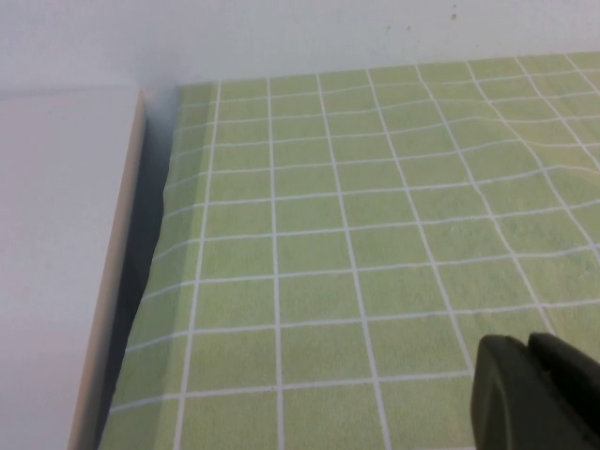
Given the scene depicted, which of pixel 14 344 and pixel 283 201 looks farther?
pixel 283 201

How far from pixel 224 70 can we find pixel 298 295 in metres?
0.31

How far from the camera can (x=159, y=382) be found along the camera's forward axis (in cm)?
28.9

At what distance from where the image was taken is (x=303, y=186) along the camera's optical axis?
16.50 inches

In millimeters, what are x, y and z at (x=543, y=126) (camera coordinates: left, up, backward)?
(-198, 80, -469)

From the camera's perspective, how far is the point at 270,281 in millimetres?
344

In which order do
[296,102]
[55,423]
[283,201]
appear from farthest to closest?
[296,102] > [283,201] > [55,423]

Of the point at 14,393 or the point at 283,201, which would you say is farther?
the point at 283,201

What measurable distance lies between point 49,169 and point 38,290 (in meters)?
0.14

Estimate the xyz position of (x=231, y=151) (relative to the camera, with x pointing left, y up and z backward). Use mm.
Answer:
(56, 59, -460)

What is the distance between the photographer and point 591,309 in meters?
0.31

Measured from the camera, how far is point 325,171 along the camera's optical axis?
0.43m

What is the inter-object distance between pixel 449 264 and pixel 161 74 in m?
0.35

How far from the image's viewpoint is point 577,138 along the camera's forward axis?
451 millimetres

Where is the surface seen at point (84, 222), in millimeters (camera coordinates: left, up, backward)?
(152, 2, -402)

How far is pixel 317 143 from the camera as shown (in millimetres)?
465

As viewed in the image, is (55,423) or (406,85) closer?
(55,423)

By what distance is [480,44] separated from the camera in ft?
1.86

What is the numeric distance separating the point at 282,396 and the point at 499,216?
192mm

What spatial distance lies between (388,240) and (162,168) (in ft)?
1.02

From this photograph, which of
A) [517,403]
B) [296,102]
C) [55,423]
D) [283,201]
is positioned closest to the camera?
[517,403]

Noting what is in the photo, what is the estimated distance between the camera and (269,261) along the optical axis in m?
0.36

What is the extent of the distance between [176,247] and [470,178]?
21.4 centimetres
